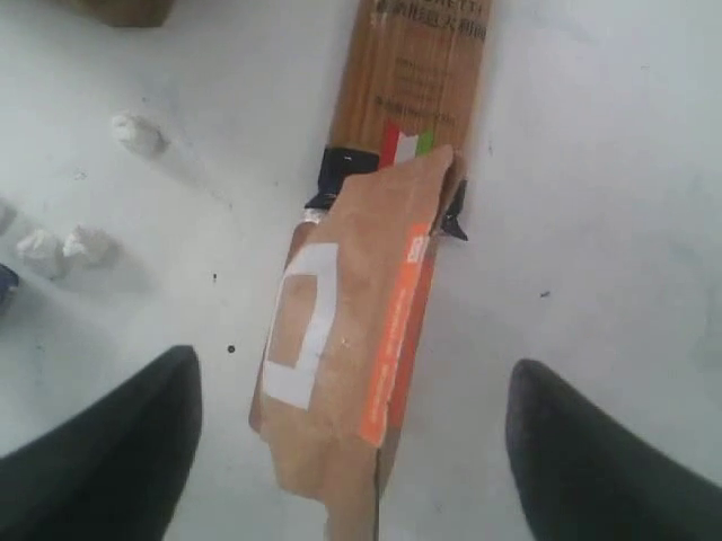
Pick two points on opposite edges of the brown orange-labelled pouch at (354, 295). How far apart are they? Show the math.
Actual span ≈ 11.6 cm
Edges: (307, 496), (385, 169)
Span in the image = √((385 − 307)² + (496 − 169)²) = 336 px
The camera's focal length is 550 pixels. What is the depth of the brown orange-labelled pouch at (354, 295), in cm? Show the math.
Distance from the camera = focal length × actual span ÷ span in the image = 550 × 11.6 ÷ 336 = 19.0 cm
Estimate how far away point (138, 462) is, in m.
0.09
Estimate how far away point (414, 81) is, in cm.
34.1
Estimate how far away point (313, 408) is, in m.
0.19
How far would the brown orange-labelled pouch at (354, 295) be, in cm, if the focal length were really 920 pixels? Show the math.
Distance from the camera = focal length × actual span ÷ span in the image = 920 × 11.6 ÷ 336 = 31.8 cm
